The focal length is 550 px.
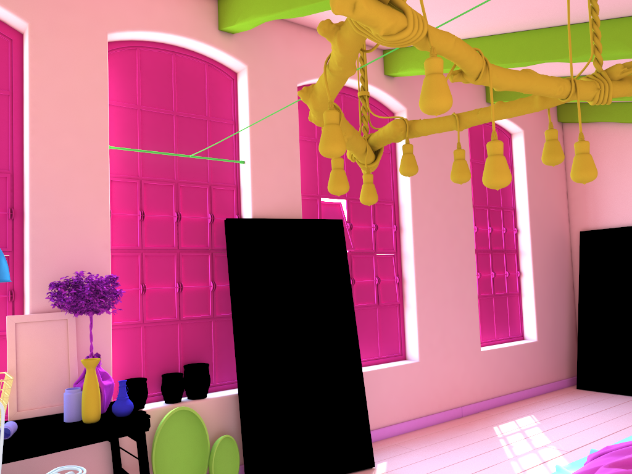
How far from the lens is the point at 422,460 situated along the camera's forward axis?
4.88 meters

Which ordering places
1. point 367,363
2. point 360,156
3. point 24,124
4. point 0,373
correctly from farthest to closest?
point 367,363, point 24,124, point 0,373, point 360,156

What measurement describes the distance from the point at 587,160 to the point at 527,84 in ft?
1.31

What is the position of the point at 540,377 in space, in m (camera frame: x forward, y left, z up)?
(7.36, -3.02, -1.80)

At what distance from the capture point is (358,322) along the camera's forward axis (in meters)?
5.79

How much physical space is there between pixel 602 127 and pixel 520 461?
5169 millimetres

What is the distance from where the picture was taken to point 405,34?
1.63 metres

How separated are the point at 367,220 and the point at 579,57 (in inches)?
101

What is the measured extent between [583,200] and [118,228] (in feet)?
21.5

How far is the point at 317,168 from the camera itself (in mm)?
5611

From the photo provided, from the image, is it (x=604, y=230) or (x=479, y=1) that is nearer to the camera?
(x=479, y=1)

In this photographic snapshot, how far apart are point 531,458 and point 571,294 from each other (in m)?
3.86

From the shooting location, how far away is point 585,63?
5516 millimetres

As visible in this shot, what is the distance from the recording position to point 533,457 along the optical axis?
4846 mm

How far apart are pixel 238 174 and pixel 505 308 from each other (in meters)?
4.29

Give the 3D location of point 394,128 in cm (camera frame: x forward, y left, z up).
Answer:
(296, -43, 62)

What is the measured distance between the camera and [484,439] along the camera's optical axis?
543 centimetres

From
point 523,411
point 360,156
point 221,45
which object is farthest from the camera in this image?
point 523,411

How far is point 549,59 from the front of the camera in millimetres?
4452

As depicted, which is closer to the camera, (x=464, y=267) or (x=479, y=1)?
(x=479, y=1)

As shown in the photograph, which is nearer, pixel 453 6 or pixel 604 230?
pixel 453 6

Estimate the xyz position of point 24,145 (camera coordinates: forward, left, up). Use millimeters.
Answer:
(3922, 2085, 698)

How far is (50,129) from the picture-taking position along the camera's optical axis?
3903 mm
